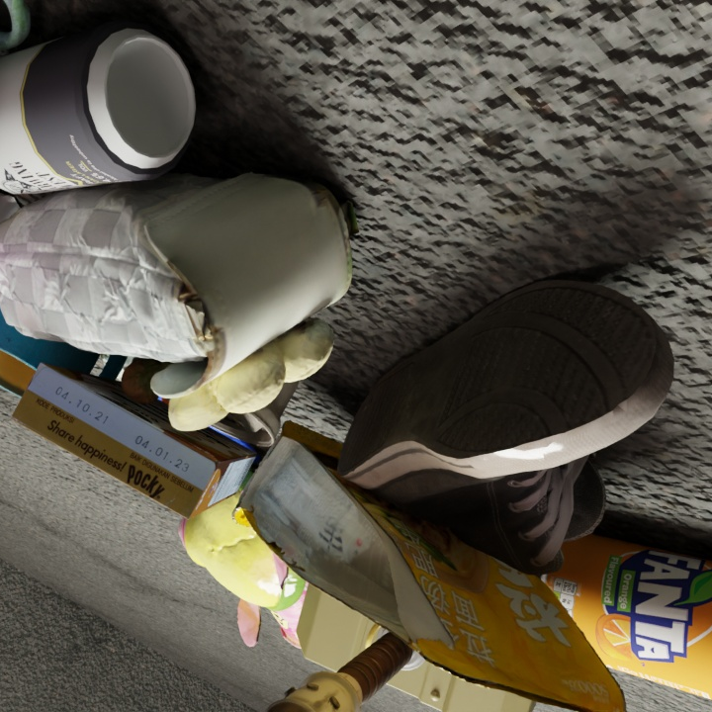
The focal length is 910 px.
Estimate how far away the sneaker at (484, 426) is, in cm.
44.0
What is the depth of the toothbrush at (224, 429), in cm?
70.3
